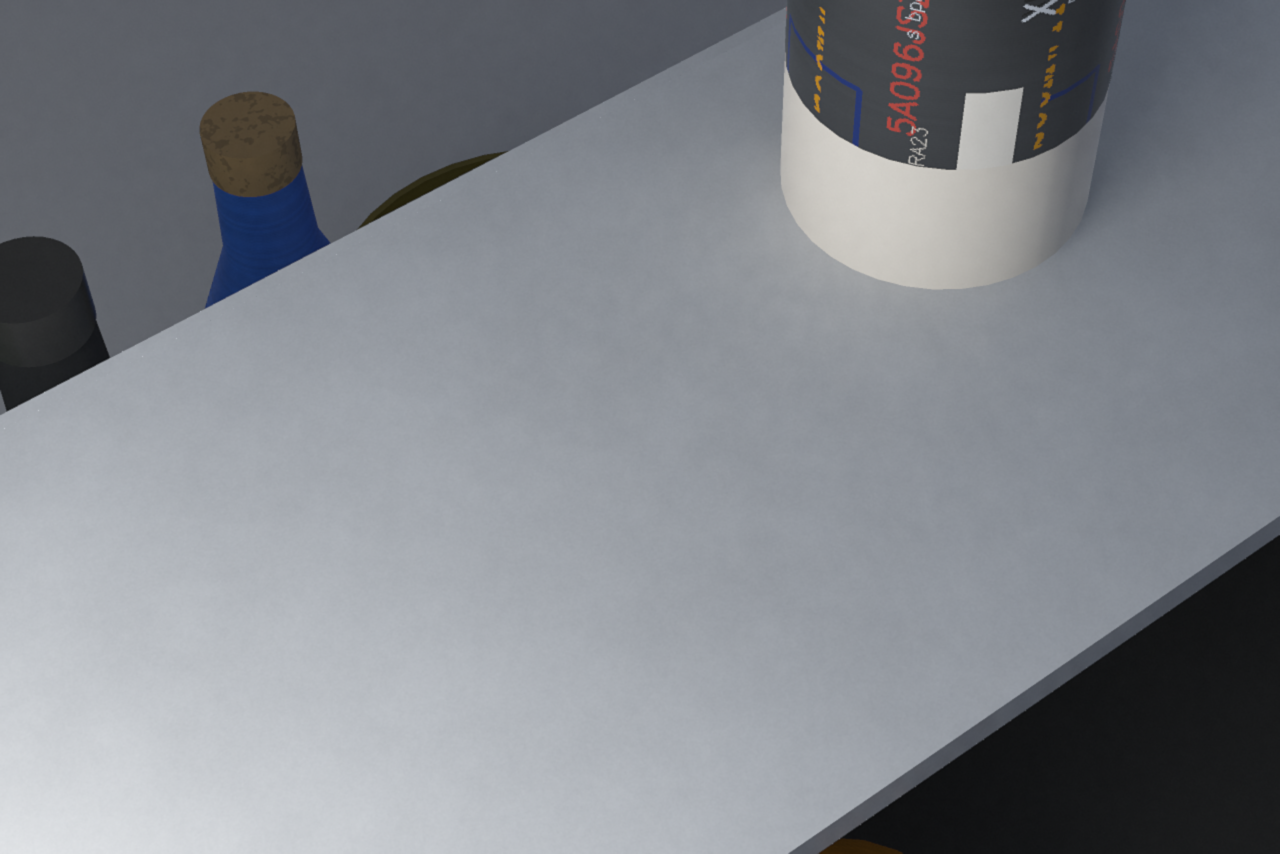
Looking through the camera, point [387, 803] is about 47 cm away.
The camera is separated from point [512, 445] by 52 cm.
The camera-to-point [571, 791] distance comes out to 47 cm.
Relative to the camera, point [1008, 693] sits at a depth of 48 cm.
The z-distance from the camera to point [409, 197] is 96 cm.
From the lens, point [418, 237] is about 56 cm away.
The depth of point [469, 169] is 97 cm.
